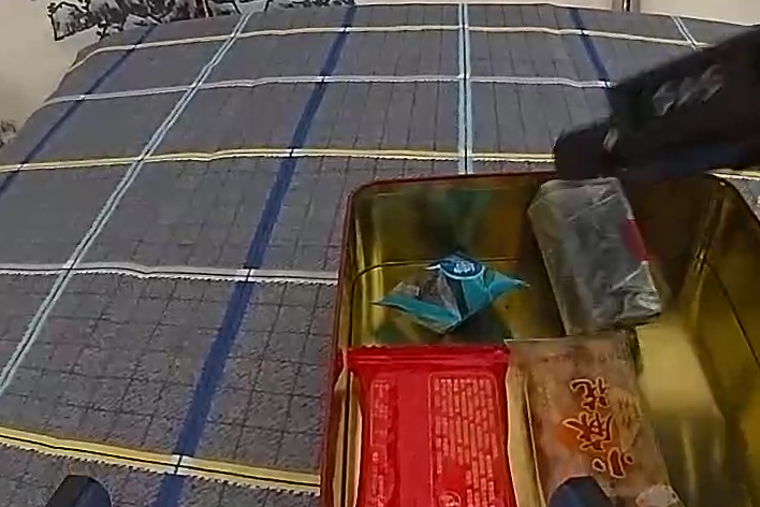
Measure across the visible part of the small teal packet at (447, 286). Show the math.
Physical size ≈ 2.9 cm
Opposite edges: (434, 263), (469, 322)
Size in pixels = sqrt((469 - 434)^2 + (322 - 263)^2) = 69 px
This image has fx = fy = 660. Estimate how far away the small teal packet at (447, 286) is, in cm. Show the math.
Depth = focal length * physical size / size in pixels = 660 * 2.9 / 69 = 27.7 cm
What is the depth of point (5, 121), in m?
0.83
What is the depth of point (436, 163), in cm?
37.2
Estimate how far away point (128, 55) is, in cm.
57.9
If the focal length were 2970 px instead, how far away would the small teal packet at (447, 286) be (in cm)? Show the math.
Depth = focal length * physical size / size in pixels = 2970 * 2.9 / 69 = 124.8 cm
